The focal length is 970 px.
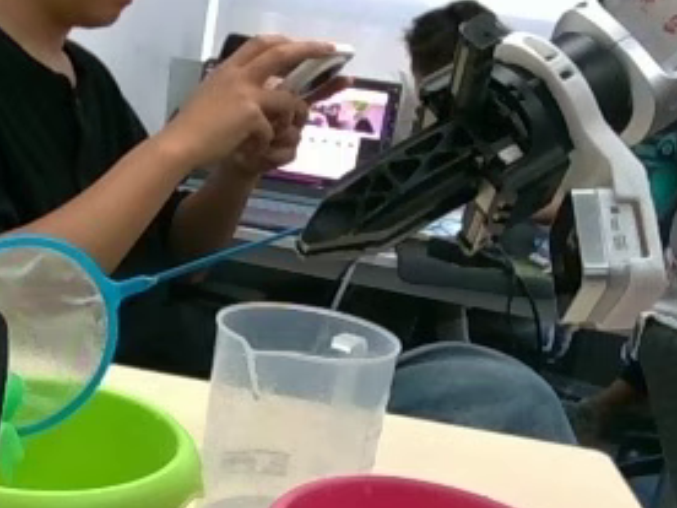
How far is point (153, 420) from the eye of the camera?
37.2 centimetres

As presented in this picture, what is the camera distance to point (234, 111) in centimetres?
85.7

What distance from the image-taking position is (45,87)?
90.5cm

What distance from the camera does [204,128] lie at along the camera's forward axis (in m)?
0.851

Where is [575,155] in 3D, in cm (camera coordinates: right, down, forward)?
(8.4, -3.5, 35.0)

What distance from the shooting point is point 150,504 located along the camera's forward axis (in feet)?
1.065

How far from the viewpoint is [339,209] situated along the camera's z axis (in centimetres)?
37.3

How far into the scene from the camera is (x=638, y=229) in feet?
1.088

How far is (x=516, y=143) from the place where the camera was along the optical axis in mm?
357

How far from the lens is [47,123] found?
0.905 m
